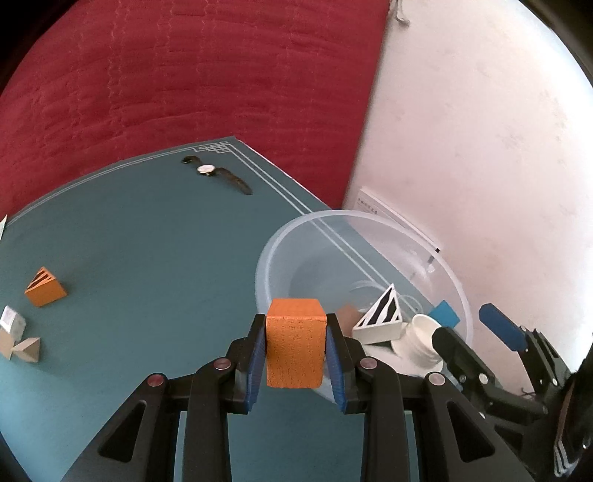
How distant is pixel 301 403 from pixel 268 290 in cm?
9.3

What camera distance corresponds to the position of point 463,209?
570 mm

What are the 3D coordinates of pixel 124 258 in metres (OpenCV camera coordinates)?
(-0.197, -0.004, 0.207)

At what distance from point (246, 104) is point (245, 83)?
5.8 cm

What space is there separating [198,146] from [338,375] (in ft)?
1.715

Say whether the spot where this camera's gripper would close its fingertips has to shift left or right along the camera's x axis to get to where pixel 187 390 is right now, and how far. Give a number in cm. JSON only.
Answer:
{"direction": "left", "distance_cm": 4.0}

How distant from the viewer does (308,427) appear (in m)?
0.138

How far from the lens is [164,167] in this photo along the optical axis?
0.353m

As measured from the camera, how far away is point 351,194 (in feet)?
3.100

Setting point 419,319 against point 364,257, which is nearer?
point 419,319

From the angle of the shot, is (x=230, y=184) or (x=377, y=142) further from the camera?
(x=377, y=142)

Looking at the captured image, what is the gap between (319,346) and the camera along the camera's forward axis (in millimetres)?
107

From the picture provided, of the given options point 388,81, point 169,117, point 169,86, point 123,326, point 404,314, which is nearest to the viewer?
point 123,326

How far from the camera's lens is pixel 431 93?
48.8 centimetres

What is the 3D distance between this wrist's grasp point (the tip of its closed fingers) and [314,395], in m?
0.075

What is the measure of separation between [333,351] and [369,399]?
2.8 cm

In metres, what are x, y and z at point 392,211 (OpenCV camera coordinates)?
(0.358, -0.191, 0.800)

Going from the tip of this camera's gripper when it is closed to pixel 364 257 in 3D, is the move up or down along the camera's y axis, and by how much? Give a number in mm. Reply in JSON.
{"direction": "up", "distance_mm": 39}

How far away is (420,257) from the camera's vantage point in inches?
10.34

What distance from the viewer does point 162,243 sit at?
232mm

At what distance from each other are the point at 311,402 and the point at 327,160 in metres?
0.759

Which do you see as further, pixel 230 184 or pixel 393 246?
pixel 230 184

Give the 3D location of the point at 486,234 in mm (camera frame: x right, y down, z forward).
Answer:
(581, -84, 527)

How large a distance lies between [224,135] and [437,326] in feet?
1.889

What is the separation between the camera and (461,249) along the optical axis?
616 millimetres

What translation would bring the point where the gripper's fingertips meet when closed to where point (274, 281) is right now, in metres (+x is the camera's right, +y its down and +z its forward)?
(-0.019, -0.017, 0.065)

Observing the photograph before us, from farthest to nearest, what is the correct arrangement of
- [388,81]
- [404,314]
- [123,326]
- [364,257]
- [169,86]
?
[388,81] → [169,86] → [364,257] → [404,314] → [123,326]
